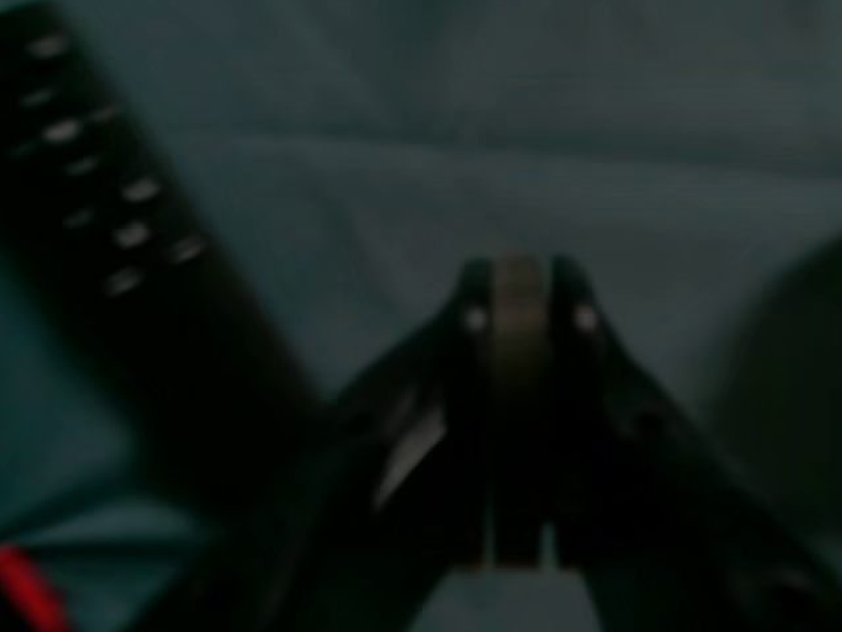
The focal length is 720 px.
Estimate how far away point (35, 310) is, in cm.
19.5
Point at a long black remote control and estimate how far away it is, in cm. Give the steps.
Pixel: (95, 236)
Endpoints: (40, 309), (191, 206)
Size in the image = √((191 − 40)² + (309 − 206)²) = 183 px
Real size ≈ 4.9 cm
Distance = focal length × real size ÷ size in the image = 720 × 4.9 ÷ 183 = 19.3 cm
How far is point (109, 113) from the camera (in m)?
0.20
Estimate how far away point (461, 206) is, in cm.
22.1
